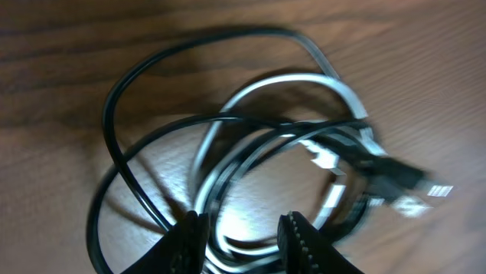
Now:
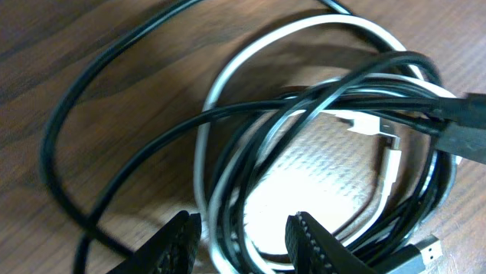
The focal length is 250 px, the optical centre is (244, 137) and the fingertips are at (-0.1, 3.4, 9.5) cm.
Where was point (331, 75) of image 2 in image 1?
[314, 118]
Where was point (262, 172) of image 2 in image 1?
[246, 172]
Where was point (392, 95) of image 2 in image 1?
[345, 144]
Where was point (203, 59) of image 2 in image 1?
[233, 75]
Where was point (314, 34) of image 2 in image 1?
[311, 86]
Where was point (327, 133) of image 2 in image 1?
[296, 158]
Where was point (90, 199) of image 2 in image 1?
[123, 146]
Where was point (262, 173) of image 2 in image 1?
[245, 172]
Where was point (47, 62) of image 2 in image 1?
[124, 37]
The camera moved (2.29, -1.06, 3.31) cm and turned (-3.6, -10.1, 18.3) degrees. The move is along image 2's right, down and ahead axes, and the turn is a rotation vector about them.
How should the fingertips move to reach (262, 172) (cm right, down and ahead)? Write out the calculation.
In image 1: (246, 172)
Lens distortion: small
Without the rotation = (246, 172) rotated by (3.6, 10.1, -18.3) degrees = (298, 147)
Shift in x = 298 − 262 = 36 px
Pixels from centre = 298 − 244 = 54 px
Depth = (focal length × move right − pixels from centre × move ahead) ÷ shift = (250 × 2.29 − 54 × 3.31) ÷ 36 = (572.5 − 178.74) ÷ 36 = 393.76 ÷ 36 = 10.9 cm
Right of the camera = (x − centre x) × depth ÷ focal length = (262 − 244) × 10.9 ÷ 250 = 0.8 cm
Down from the camera = (y − centre y) × depth ÷ focal length = (172 − 137) × 10.9 ÷ 250 = 1.5 cm
From the fingertips = (right, down, depth) − fingertips = (0.8, 1.5, 10.9) − (-0.1, 3.4, 9.5) = (0.9, -1.9, 1.4) cm
Between the fingers? no
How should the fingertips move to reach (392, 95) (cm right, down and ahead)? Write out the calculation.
In image 1: (345, 144)
Lens distortion: small
Without the rotation = (345, 144) rotated by (3.6, 10.1, -18.3) degrees = (395, 86)
Shift in y = 86 − 95 = -9 px, too small to triangulate
Depth by eye ≈ 10.5 cm
Right of the camera = (x − centre x) × depth ÷ focal length = (392 − 244) × 10.5 ÷ 250 = 6.2 cm
Down from the camera = (y − centre y) × depth ÷ focal length = (95 − 137) × 10.5 ÷ 250 = -1.8 cm
From the fingertips = (right, down, depth) − fingertips = (6.2, -1.8, 10.5) − (-0.1, 3.4, 9.5) = (6.3, -5.2, 1.0) cm
Between the fingers? no
